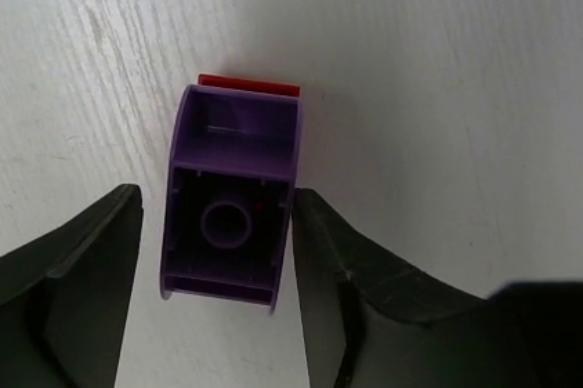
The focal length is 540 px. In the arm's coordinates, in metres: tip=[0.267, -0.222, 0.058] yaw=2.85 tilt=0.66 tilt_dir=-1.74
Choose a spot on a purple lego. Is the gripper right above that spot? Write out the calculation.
Purple lego: pixel (228, 217)
Spot straight below the gripper: (214, 200)
Gap right in the image ~ 0.005 m
Gap up in the image ~ -0.002 m
Image right, in the arm's axes = (cos(yaw), sin(yaw)) = (cos(2.85), sin(2.85)) = (-0.958, 0.287)
Image up, in the arm's axes = (-sin(yaw), cos(yaw)) = (-0.287, -0.958)
Move = gap right * image right + gap up * image up = 0.005 * (-0.958, 0.287) + (-0.002) * (-0.287, -0.958) = (-0.004, 0.003) m
Goal = tip + move = (0.267, -0.222) + (-0.004, 0.003) = (0.263, -0.219) m
Distance to move = sqrt((-0.004)**2 + 0.003**2) = 0.005 m
Lined up (within 0.02 m)? 0.005 < 0.02, so yes
